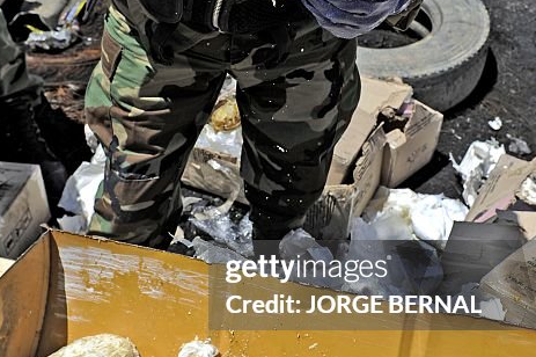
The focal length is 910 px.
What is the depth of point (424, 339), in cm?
110.0
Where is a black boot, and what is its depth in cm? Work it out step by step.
Position in the image: (29, 141)
Endpoints: (6, 96), (57, 204)
Size in pixels = √((57 − 6)² + (204 − 96)²) = 119 px
Physical size ≈ 25.1 cm
Distance from the camera = focal length × physical size / size in pixels = 910 × 25.1 / 119 = 191.9 cm
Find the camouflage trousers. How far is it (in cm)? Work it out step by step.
Position in the image: (185, 97)
Endpoints: (104, 147), (358, 88)
Size in pixels = √((358 − 104)² + (147 − 88)²) = 261 px
Physical size ≈ 39.7 cm
Distance from the camera = focal length × physical size / size in pixels = 910 × 39.7 / 261 = 138.4 cm
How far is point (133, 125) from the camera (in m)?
1.346
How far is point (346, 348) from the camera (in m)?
1.147
